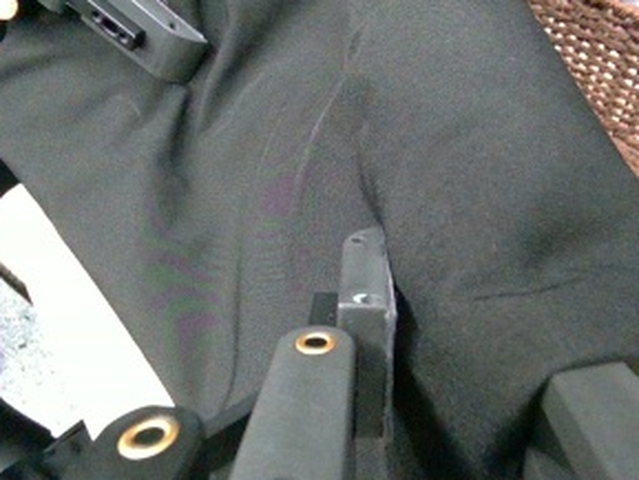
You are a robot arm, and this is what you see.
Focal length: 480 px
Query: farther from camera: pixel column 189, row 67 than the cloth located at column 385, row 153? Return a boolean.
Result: true
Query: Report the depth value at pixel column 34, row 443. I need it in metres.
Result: Around 0.616 metres.
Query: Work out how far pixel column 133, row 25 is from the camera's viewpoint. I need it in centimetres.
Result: That's 17.4 centimetres.
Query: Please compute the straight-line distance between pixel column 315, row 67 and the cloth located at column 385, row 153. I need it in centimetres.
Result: It comes to 7.2 centimetres.
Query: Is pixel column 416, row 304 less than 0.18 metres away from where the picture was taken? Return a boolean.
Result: true
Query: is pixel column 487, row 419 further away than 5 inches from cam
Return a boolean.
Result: false
